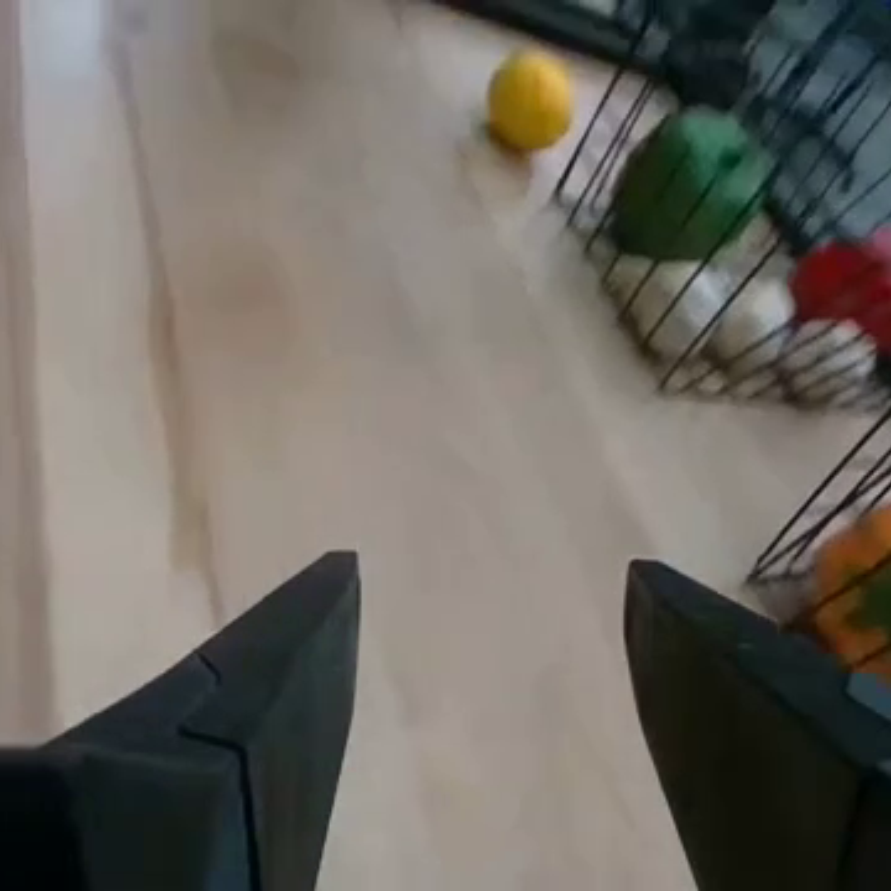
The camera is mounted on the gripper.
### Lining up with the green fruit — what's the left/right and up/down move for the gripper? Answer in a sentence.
The move is 13.3 centimeters to the right and 3.2 centimeters up.

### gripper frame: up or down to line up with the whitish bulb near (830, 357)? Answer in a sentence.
In the tool frame, pointing straight at the whitish bulb near (830, 357) requires the gripper to move down.

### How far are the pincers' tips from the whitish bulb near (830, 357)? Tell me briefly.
Looks like 41.9 centimeters.

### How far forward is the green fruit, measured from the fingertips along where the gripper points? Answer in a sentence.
It's 37.1 centimeters.

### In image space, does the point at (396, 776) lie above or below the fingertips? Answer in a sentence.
In the picture, the point at (396, 776) is below the fingertips.

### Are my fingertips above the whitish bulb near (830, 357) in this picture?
No.

